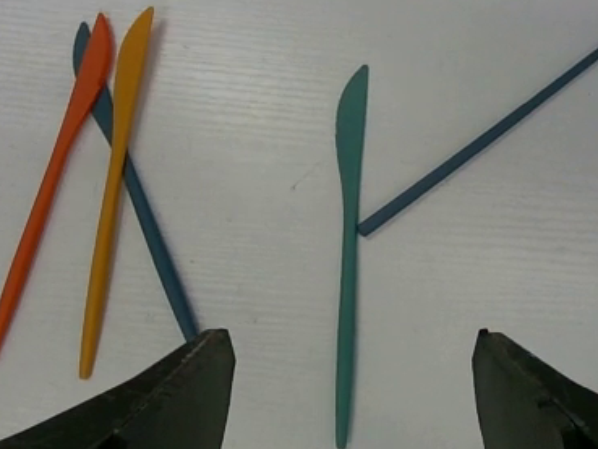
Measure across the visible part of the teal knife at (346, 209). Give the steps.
True span ≈ 18.2 cm
Endpoints: (336, 444), (353, 75)
Apparent span = √((353 - 336)² + (444 - 75)²) = 369 px
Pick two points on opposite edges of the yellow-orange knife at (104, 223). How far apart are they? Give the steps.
True span ≈ 18.3 cm
Endpoints: (79, 374), (139, 14)
Apparent span = √((139 - 79)² + (374 - 14)²) = 365 px
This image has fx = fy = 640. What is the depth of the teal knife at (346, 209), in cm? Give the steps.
Depth = focal length × true span / apparent span = 640 × 18.2 / 369 = 31.6 cm
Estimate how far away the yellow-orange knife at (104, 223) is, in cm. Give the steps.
Depth = focal length × true span / apparent span = 640 × 18.3 / 365 = 32.1 cm
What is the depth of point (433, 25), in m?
0.316
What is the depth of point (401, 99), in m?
0.316
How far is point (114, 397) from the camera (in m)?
0.100
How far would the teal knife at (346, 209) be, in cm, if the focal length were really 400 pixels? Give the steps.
Depth = focal length × true span / apparent span = 400 × 18.2 / 369 = 19.7 cm
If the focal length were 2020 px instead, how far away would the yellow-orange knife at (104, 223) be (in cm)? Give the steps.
Depth = focal length × true span / apparent span = 2020 × 18.3 / 365 = 101.3 cm
